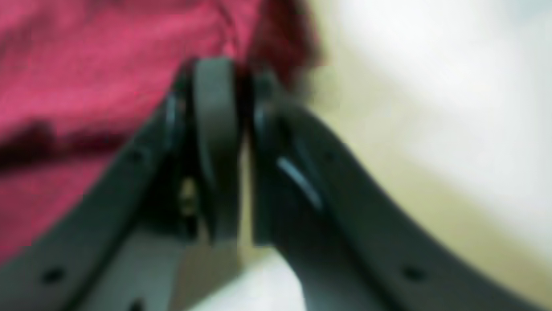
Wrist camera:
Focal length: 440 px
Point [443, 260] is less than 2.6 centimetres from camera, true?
nope
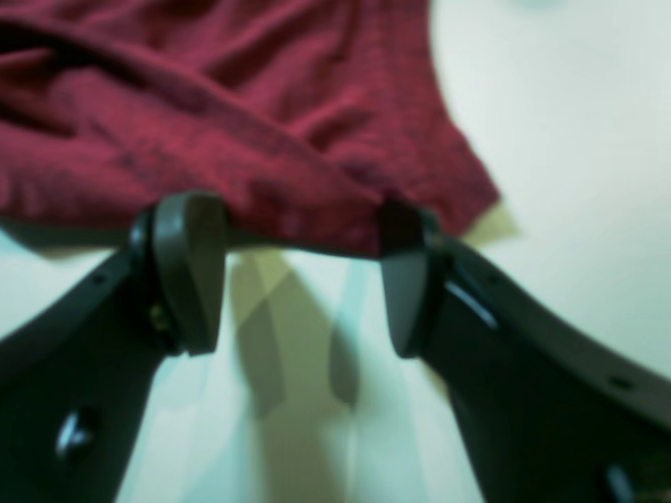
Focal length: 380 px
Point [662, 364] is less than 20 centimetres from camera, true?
yep
